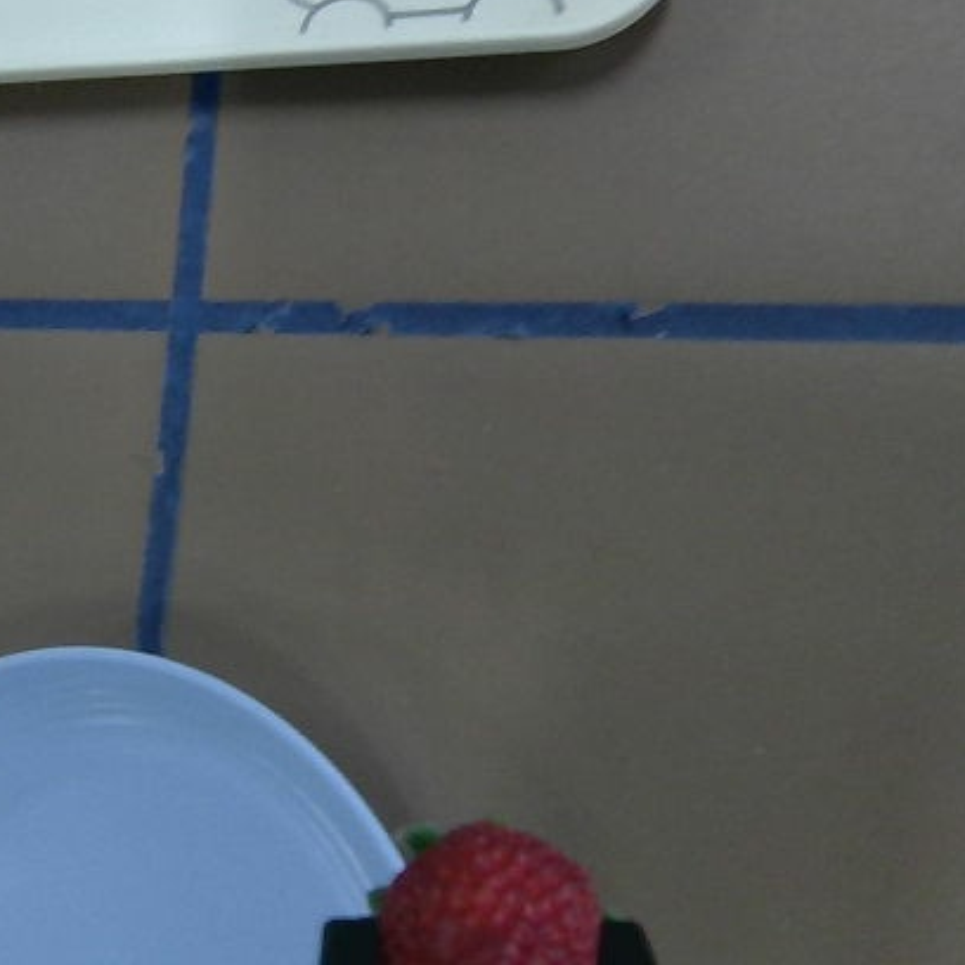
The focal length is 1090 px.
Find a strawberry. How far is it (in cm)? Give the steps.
Pixel: (490, 895)
Edges: (384, 892), (594, 892)
Size in pixels = 594 - 384 = 210 px
Actual size: about 2.9 cm
Distance = focal length * actual size / size in pixels = 1090 * 2.9 / 210 = 15.1 cm
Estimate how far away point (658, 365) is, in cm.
28.6
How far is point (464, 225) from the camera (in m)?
0.31
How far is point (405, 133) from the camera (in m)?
0.32
